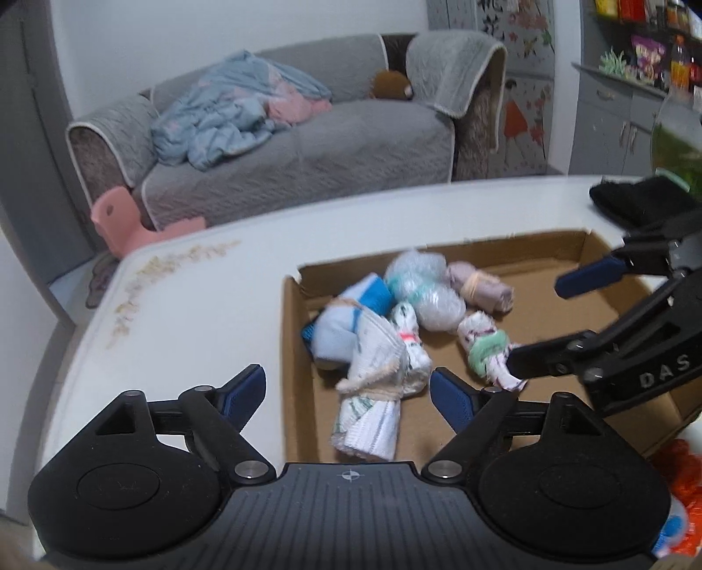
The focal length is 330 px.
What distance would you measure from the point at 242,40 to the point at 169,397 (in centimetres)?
168.7

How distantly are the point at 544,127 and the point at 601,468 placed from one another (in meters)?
1.829

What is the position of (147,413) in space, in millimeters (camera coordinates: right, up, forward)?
(-56, -33, 74)

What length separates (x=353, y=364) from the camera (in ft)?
0.659

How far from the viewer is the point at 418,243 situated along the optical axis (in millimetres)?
379

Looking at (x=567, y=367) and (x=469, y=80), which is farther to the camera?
(x=469, y=80)

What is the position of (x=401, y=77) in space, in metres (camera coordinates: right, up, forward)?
(0.239, 1.003, 1.256)

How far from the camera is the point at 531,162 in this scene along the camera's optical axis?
144.0 centimetres

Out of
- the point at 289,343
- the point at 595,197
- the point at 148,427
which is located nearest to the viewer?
the point at 148,427

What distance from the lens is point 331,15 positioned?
3.924ft

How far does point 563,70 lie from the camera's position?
1.050m

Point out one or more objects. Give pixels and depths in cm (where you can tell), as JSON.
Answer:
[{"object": "table", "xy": [198, 307], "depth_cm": 34.1}, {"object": "black cloth", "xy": [636, 202]}, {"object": "beige cord", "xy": [373, 395]}, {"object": "shallow cardboard box", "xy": [294, 351], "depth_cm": 22.3}]

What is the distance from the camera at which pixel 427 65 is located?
1.045m

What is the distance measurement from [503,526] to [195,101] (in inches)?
57.98

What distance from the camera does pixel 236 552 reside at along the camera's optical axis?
36 mm

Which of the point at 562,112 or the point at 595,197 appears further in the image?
the point at 562,112

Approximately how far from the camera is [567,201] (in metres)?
0.427

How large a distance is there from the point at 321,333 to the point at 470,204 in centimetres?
32.1
